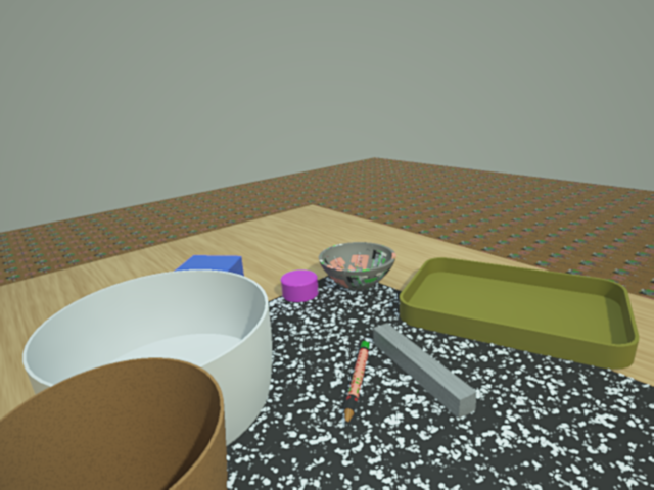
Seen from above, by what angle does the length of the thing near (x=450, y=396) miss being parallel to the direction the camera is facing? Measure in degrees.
26°.
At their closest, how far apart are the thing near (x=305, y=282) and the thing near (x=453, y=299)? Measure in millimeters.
95 mm.
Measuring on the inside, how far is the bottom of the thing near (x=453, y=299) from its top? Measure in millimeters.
18 mm.
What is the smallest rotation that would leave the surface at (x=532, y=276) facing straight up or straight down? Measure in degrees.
89°.
